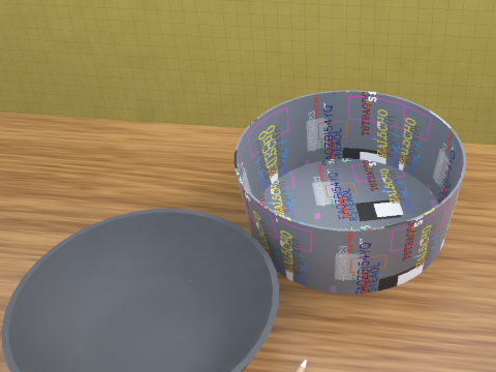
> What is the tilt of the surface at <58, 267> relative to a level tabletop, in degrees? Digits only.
61
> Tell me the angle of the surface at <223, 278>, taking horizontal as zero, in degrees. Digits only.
42
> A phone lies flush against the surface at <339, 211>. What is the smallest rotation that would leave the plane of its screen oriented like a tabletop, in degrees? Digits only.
0
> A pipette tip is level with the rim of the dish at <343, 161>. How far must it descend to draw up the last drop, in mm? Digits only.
47
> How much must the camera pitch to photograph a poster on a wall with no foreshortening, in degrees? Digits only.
40
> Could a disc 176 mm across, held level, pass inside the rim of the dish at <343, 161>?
Nope.
